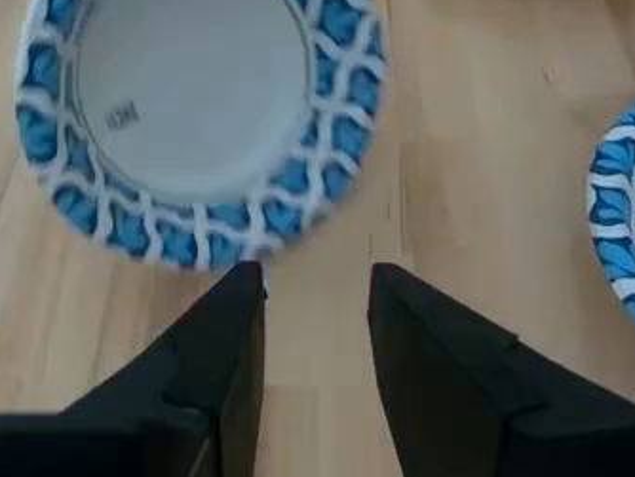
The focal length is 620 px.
> how far is the lifted bowl at (200, 63) in front of gripper along the direction its pointing
Measure in m. No need to be exact. Number only.
0.19
> How much lateral travel brings the tool tip in line with the lifted bowl at (200, 63)? Measure in m. No need to be exact.
left 0.05
> In this camera frame, is the lifted bowl at (200, 63) above or below where the gripper is pointing, i.e. should it move up or down?
up
